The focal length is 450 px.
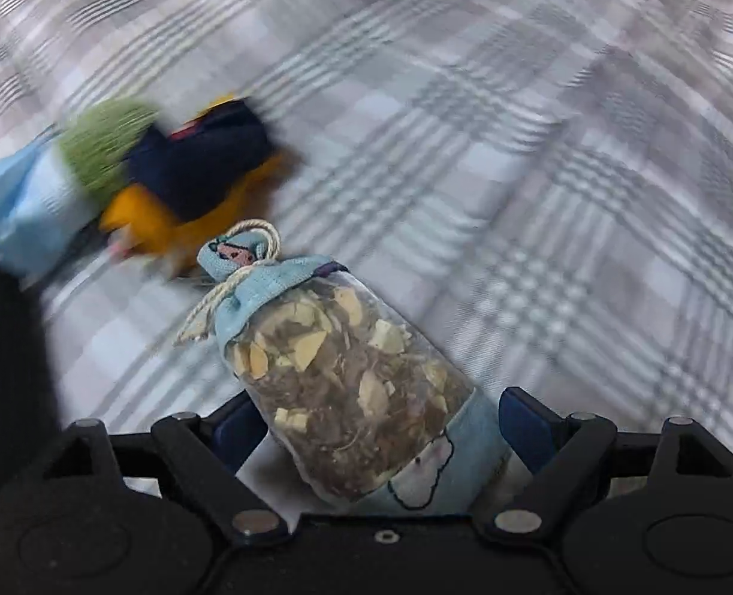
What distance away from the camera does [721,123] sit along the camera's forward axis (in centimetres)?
29.9

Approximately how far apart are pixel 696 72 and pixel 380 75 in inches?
12.03

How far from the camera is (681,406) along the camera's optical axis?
0.546 feet

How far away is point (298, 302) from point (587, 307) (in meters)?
0.136

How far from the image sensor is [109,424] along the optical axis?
0.158 m

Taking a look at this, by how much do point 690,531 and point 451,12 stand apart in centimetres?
36.6

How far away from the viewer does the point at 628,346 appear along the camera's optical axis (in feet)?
0.587

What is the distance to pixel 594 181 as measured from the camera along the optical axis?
0.218 m

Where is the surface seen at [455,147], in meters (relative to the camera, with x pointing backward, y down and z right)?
(-0.227, -0.080, 0.047)

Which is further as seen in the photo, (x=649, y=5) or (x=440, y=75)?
(x=649, y=5)

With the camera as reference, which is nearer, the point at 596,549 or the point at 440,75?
the point at 596,549

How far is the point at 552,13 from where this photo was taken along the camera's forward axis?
0.322 meters

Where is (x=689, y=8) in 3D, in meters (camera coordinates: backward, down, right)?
(-0.296, -0.298, 0.328)

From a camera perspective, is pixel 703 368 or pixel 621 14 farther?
pixel 621 14

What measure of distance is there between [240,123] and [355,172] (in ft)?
0.207

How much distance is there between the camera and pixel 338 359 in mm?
116

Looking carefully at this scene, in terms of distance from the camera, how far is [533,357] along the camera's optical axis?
0.577 feet

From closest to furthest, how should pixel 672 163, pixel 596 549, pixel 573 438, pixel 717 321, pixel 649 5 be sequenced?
pixel 596 549 → pixel 573 438 → pixel 717 321 → pixel 672 163 → pixel 649 5

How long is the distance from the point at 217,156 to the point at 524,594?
0.580 ft

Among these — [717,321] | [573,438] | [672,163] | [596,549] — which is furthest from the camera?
[672,163]

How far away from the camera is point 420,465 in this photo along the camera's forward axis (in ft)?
0.364

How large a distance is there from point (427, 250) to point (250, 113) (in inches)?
3.96

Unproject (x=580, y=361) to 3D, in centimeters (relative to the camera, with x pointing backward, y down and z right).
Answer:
(-17.6, 2.8, 9.1)
